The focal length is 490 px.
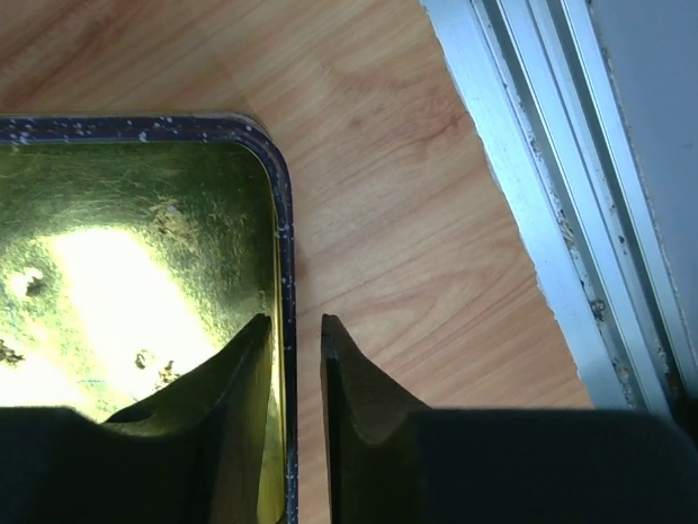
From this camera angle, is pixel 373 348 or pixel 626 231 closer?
pixel 373 348

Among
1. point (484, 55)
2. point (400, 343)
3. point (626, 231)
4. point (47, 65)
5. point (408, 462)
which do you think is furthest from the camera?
point (626, 231)

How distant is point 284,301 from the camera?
16.3 cm

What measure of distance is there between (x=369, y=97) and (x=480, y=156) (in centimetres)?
4.3

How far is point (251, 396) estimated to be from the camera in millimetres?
89

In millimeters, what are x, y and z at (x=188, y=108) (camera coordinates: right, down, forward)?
(-49, -46, 143)

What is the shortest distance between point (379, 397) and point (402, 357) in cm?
10.8

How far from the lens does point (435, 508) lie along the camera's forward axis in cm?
3.0

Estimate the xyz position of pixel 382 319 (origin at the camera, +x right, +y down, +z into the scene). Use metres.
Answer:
(0.012, 0.021, 0.182)

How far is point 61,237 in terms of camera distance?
14.5cm

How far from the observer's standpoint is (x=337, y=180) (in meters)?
0.160

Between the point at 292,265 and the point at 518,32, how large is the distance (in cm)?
11.3

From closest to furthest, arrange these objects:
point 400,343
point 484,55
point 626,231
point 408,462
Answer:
point 408,462, point 484,55, point 400,343, point 626,231

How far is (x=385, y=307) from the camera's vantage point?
180 millimetres

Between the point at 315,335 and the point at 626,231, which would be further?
the point at 626,231

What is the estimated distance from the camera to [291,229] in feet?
0.522

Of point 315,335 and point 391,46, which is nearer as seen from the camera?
point 391,46

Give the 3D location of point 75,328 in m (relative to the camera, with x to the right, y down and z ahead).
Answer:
(-0.092, 0.022, 0.156)

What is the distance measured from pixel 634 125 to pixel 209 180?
7.09 inches

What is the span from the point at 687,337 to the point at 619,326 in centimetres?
6.4

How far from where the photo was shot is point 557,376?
208 millimetres

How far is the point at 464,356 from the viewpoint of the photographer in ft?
0.640

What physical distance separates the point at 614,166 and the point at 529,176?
2.43 inches
